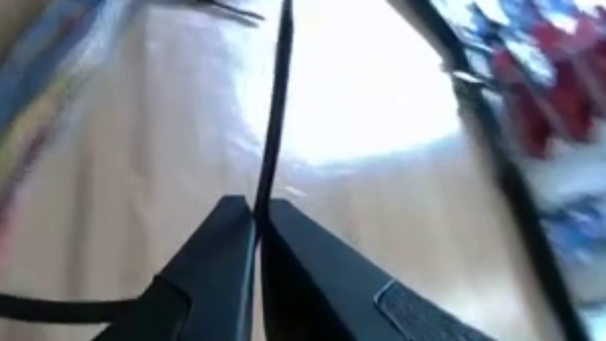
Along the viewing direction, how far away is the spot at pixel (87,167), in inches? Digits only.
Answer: 6.5
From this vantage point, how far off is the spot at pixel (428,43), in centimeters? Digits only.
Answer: 62.3
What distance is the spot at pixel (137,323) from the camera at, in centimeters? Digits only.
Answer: 6.2
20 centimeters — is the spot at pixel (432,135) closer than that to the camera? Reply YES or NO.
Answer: NO
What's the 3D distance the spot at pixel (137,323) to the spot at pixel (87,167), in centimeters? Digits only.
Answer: 11.1
